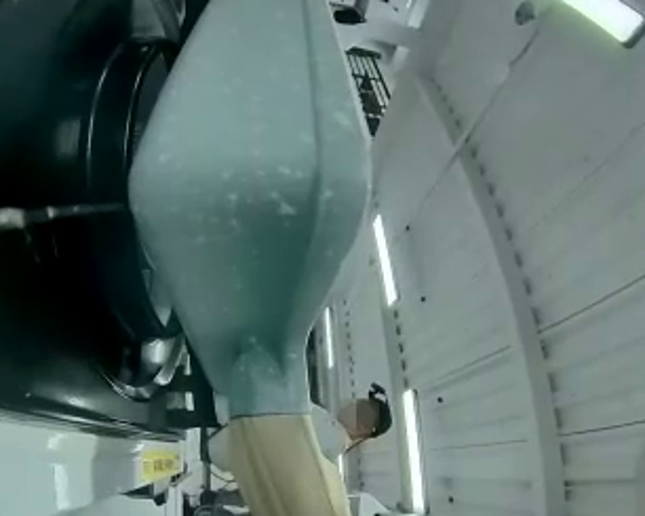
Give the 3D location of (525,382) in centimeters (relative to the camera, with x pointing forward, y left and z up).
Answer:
(183.1, -137.5, -73.7)

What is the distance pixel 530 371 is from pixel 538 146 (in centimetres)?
166.7

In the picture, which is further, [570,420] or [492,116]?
[492,116]

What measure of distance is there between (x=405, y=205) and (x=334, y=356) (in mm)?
2564

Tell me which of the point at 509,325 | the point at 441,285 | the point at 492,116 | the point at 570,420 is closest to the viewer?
the point at 570,420

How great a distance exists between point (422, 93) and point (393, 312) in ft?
8.949

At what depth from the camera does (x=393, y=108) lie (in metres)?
4.647

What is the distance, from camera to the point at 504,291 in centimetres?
220.4

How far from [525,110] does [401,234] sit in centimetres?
223.0

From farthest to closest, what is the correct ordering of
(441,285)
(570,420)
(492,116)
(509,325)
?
(441,285) > (492,116) > (509,325) > (570,420)

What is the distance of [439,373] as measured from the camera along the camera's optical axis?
10.238 ft

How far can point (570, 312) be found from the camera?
1.834 meters

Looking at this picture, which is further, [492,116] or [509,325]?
[492,116]

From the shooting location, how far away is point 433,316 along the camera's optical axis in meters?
3.421

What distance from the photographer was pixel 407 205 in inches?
162.78

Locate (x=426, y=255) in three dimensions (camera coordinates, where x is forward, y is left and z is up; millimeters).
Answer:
(3696, -1194, 54)

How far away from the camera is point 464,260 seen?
302.3cm

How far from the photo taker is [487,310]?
261.5cm

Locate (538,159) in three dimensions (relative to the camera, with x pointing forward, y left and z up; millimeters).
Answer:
(2277, -1603, 825)

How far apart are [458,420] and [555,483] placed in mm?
1246

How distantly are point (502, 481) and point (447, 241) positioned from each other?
2.325 m

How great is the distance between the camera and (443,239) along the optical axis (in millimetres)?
3402

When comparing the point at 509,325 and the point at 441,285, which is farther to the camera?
the point at 441,285
